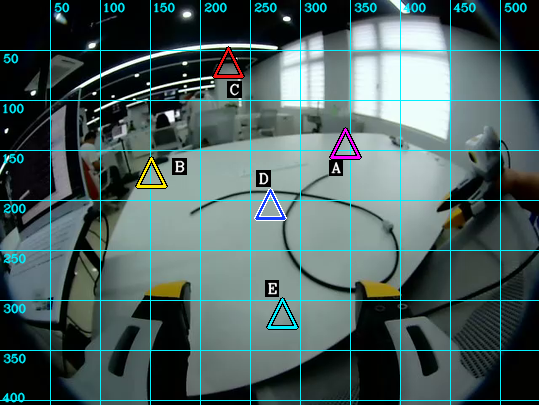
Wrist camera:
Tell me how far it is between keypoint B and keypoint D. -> 24.6 in
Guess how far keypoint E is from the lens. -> 8.9 in
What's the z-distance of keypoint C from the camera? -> 151.6 in
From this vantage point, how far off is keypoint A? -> 41.4 in
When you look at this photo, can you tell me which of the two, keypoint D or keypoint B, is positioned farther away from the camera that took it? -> keypoint B
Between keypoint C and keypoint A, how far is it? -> 196.8 in
